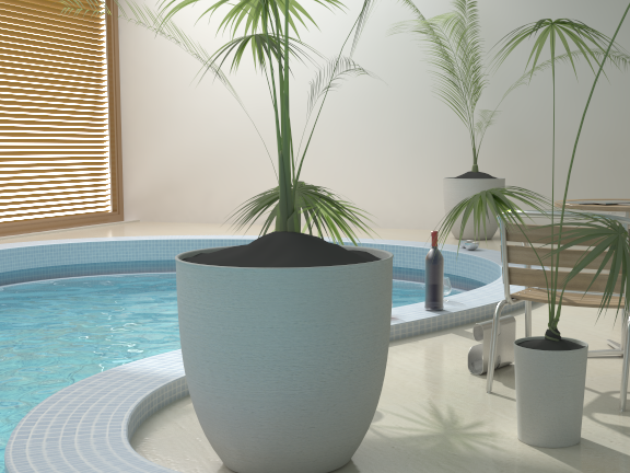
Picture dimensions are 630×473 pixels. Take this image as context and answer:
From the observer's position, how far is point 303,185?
3640 mm

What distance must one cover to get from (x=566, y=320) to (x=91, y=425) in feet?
10.0

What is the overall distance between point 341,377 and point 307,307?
0.78 feet

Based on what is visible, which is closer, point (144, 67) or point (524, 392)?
point (524, 392)

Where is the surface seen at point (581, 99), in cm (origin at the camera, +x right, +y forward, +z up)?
(295, 1058, 153)

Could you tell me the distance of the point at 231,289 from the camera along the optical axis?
270 cm

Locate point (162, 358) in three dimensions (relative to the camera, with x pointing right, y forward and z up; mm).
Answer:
(-642, 4177, -517)

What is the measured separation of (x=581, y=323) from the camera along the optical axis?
528 centimetres

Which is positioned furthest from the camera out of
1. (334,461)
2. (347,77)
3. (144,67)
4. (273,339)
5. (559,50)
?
(144,67)

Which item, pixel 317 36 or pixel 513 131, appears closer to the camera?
pixel 513 131

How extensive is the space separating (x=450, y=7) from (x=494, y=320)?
25.7 ft

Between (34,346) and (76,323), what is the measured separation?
0.78 meters

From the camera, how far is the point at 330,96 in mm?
11685

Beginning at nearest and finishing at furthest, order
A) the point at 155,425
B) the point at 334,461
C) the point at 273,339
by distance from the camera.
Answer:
the point at 273,339 → the point at 334,461 → the point at 155,425

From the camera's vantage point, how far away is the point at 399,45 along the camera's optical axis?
11.3m

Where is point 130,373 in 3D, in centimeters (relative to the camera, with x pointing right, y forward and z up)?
(-72, 390, -54)

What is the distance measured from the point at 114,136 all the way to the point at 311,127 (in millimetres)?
2653

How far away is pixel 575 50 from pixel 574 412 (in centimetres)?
726

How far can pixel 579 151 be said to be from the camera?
34.9 ft

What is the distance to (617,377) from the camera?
4030 mm

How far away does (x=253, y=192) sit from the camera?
1218 centimetres

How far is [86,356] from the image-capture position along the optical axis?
5843 mm
